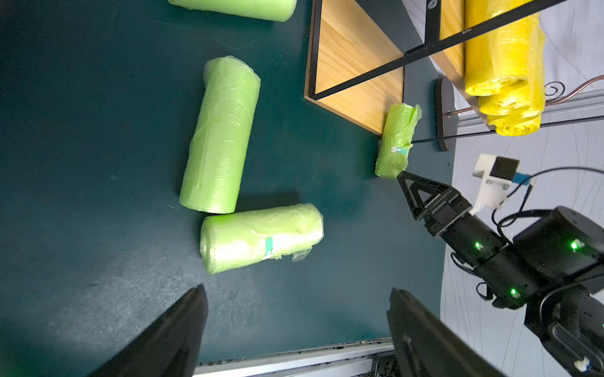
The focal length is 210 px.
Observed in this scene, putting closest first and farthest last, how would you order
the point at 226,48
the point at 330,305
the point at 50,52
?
the point at 50,52 < the point at 226,48 < the point at 330,305

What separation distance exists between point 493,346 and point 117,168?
0.901 metres

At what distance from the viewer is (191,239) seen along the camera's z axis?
8.57 inches

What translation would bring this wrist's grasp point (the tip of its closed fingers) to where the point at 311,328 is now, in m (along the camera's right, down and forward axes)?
(0.019, 0.156, 0.225)

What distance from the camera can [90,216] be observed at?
17.1cm

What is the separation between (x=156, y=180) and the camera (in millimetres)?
199

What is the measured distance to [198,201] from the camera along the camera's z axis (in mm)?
189

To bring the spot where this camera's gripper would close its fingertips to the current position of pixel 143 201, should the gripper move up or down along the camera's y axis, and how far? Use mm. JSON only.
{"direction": "up", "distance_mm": 34}

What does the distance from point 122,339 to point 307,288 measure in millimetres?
213

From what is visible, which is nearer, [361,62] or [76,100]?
[76,100]

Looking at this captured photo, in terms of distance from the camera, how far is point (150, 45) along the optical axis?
196 mm

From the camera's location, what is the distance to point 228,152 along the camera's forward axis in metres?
0.201

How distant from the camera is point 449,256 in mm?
697

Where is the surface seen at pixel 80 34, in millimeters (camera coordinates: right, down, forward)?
(-173, -110, 167)

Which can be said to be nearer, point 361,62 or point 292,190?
point 292,190

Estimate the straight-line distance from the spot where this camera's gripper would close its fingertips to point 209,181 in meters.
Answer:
0.136

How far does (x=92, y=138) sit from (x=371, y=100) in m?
0.399

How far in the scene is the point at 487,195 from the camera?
0.961ft

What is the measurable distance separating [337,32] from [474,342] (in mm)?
831

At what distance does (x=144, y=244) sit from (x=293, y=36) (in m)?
0.300

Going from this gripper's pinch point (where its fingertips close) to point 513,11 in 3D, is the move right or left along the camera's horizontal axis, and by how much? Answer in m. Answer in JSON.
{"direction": "right", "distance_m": 0.148}

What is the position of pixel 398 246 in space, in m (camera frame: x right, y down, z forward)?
(0.231, 0.138, 0.490)

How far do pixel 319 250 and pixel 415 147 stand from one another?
1.268ft

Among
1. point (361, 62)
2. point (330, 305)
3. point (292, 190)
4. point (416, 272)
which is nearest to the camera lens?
point (292, 190)

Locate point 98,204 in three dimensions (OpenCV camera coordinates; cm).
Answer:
(-16.5, 1.7, 17.4)

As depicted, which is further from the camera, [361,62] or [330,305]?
[361,62]

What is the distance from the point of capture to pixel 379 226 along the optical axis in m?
0.439
